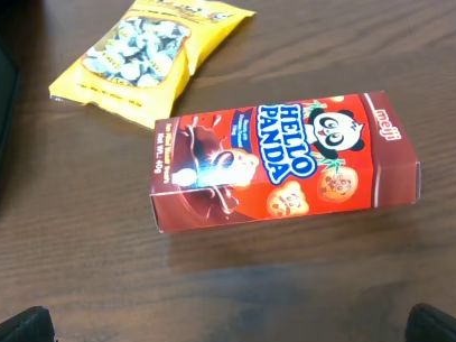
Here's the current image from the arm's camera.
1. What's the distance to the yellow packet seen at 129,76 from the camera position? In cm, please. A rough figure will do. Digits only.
28
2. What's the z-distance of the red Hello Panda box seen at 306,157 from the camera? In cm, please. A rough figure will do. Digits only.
19
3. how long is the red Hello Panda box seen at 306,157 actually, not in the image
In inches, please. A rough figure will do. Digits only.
5
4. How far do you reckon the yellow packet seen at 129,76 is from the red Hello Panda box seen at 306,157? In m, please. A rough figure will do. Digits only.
0.16
